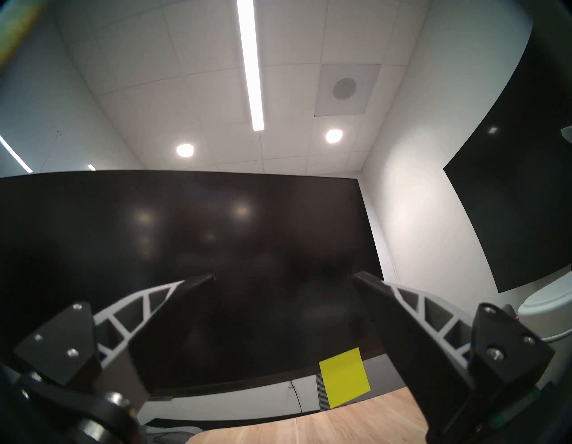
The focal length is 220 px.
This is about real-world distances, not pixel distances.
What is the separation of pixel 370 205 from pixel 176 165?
8.868 feet

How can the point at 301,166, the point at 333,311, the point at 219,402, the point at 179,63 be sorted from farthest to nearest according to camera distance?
the point at 301,166
the point at 219,402
the point at 179,63
the point at 333,311

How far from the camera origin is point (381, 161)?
269.5 centimetres

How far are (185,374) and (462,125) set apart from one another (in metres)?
2.034

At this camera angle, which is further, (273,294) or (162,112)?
(162,112)

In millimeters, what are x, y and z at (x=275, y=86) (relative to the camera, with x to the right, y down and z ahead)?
(-85, -1268, 1963)

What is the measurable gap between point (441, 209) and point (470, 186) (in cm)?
50.7

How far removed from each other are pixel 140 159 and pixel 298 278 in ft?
9.664

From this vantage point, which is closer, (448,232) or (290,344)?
(290,344)

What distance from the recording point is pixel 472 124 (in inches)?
50.37

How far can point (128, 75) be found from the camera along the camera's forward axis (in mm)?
1589

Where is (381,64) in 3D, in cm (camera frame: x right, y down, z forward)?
(91.2, -146.7, 183.1)

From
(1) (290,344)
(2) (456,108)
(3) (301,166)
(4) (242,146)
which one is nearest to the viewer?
(1) (290,344)

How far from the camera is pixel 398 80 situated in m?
1.998

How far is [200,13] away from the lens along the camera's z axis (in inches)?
50.77

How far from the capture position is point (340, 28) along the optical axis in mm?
1524

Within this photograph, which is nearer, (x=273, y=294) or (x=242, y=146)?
(x=273, y=294)

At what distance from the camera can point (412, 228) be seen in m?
2.224

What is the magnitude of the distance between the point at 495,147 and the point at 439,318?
5.152 feet

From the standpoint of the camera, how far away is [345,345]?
1.125ft

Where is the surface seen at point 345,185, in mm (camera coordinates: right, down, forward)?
(134, -76, 471)

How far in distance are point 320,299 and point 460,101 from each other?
1.859 m

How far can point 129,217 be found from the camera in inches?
12.58
